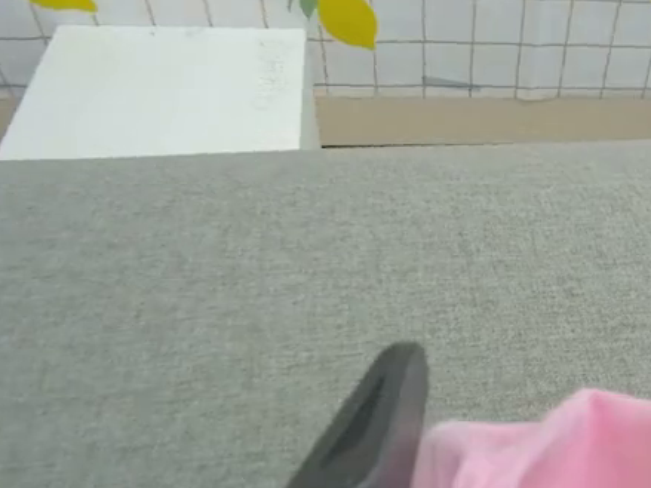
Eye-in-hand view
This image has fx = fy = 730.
<question>Is the white block at pixel (160, 92) or the surface at (334, 303) the nearer one?</question>
<answer>surface at (334, 303)</answer>
<question>The surface at (503, 405) and the white block at pixel (160, 92): distance (meters)? Round it. Number only.</question>
<answer>0.57</answer>
<question>What depth would a depth sensor at the camera report for the surface at (338, 272) (meters)? Round it. Number only.</question>
<answer>0.22</answer>
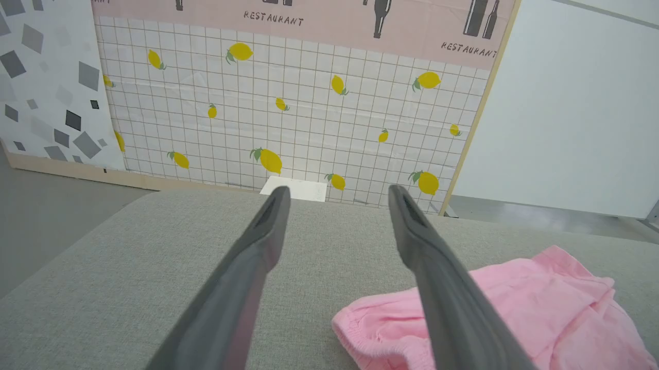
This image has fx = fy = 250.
<question>Is the lemon-print grid panel at pixel (309, 118) or the pink banner at pixel (361, 20) the nearer one?</question>
<answer>pink banner</answer>
<question>The pink banner at pixel (361, 20) and the lemon-print grid panel at pixel (309, 118): distance (meters)? Round it. Number only.</question>
<answer>0.33</answer>
<question>What depth would a depth sensor at the camera report for the surface at (322, 343) (meters)? Round it. Number only.</question>
<answer>0.22</answer>
